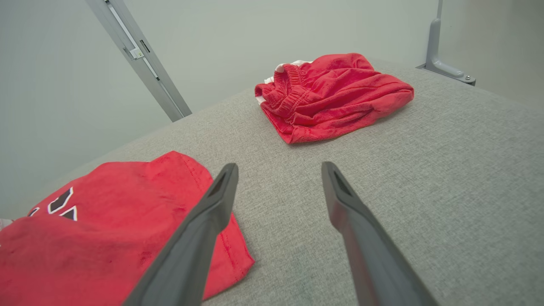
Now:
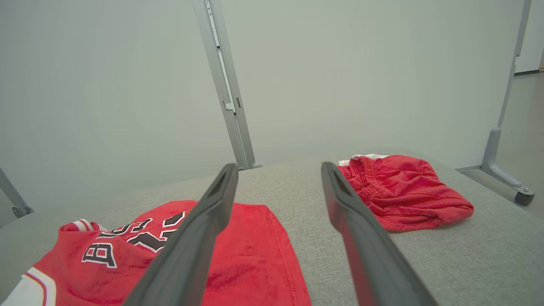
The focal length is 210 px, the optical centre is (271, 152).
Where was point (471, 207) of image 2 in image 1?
[411, 89]
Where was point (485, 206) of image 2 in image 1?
[427, 88]
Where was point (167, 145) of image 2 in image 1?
[79, 121]
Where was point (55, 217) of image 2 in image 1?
out of view
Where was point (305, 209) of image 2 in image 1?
[229, 144]
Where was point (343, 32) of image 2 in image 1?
out of view
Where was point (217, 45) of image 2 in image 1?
out of view
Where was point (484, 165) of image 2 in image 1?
[428, 62]
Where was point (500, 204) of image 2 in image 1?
[443, 82]
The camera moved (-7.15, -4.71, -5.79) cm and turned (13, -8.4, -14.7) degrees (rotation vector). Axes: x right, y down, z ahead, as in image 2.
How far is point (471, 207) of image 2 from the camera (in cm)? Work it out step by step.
Same point in image 1: (411, 89)
Lens distortion: too large to triangulate
Depth ≈ 26.6 cm
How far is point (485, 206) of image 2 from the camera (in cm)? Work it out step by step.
Same point in image 1: (427, 88)
Lens distortion: too large to triangulate
Depth ≈ 29.1 cm
